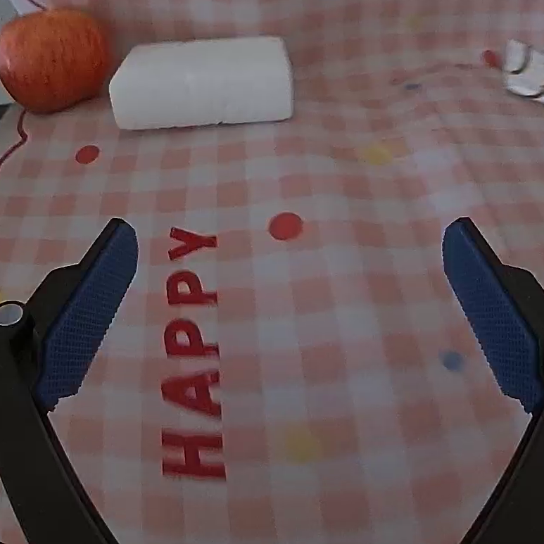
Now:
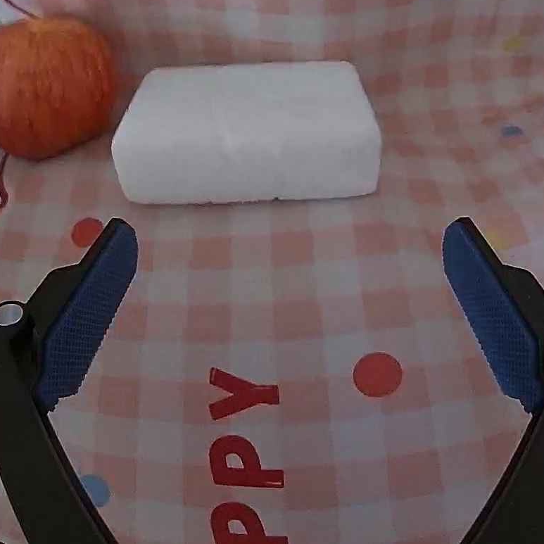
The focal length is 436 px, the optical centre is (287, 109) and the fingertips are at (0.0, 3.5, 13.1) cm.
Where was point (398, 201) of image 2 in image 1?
[311, 126]
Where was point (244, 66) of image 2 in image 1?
[202, 41]
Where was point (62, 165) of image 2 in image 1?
[69, 115]
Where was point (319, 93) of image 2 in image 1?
[254, 57]
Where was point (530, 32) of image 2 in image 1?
[428, 12]
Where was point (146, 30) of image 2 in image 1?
[132, 16]
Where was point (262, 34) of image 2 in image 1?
[214, 17]
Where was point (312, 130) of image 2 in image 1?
[245, 74]
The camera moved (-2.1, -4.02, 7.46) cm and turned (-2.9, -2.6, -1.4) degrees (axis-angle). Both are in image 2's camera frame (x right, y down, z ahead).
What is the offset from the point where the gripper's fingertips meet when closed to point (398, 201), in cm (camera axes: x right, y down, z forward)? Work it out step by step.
Match in image 1: (311, 126)
Lens distortion: small
Corrected for the turn = (311, 126) rotated by (2.9, 2.6, 1.4) degrees = (331, 105)
Parallax in y = 105 - 201 = -96 px
Pixels from centre = 105 - 109 = -4 px
Depth = (focal length * move down - pixels from centre * move ahead) / parallax = (436 * (-4.02) - (-4) * 7.46) / (-96) = (-1752.72 - (-29.84)) / (-96) = -1722.88 / (-96) = 17.9 cm
Right of the camera ≈ 4.7 cm
Down from the camera ≈ 3.9 cm
Offset = (right, down, depth) - fingertips = (4.7, 3.9, 17.9) - (0.0, 3.5, 13.1) = (4.7, 0.4, 4.8) cm
Between the fingers? no
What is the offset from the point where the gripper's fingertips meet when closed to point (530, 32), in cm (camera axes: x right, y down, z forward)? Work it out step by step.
Match in image 1: (428, 12)
Lens distortion: too large to triangulate
Depth by eye ≈ 22.3 cm
Right of the camera ≈ 14.2 cm
Down from the camera ≈ -4.5 cm
Offset = (right, down, depth) - fingertips = (14.2, -4.5, 22.3) - (0.0, 3.5, 13.1) = (14.2, -8.0, 9.2) cm
Between the fingers? no
